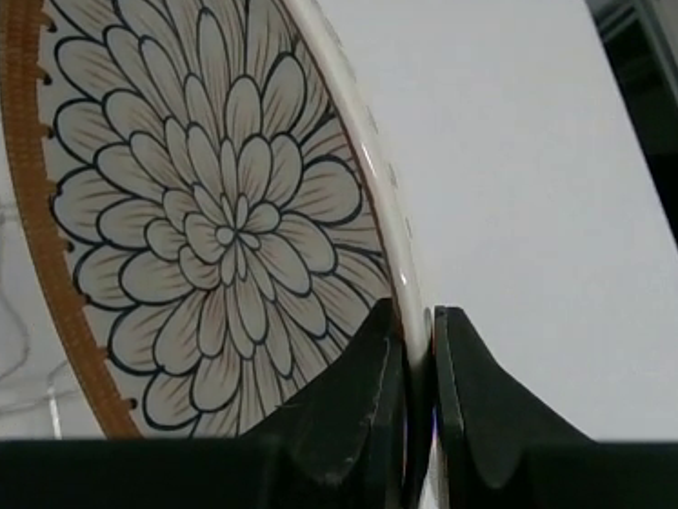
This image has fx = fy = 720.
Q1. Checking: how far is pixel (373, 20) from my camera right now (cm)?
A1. 58.6 centimetres.

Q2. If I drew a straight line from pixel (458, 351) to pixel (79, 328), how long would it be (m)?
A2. 0.194 metres.

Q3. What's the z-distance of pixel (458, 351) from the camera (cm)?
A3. 11.1 centimetres.

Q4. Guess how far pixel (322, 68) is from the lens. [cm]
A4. 11.9 centimetres.

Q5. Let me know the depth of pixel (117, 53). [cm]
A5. 21.7 centimetres.

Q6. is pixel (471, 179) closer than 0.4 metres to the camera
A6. No.

